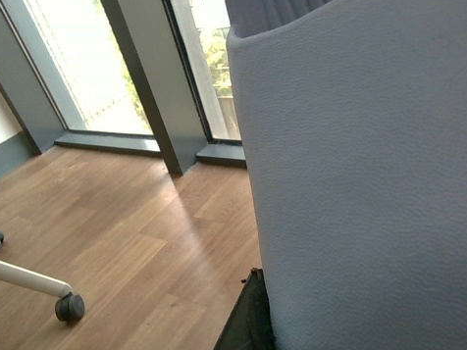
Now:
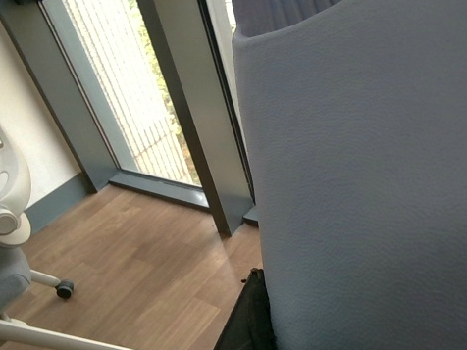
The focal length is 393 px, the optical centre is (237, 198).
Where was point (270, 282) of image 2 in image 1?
on the gripper
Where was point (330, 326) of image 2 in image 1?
on the gripper
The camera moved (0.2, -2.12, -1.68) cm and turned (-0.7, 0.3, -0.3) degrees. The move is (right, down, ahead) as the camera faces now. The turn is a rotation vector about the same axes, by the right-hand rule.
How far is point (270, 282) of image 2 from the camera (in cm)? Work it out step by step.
In image 1: it moves with the camera, so can't triangulate
Estimated depth ≈ 8.7 cm
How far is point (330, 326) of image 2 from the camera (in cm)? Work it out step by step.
In image 1: it moves with the camera, so can't triangulate
Estimated depth ≈ 7.2 cm
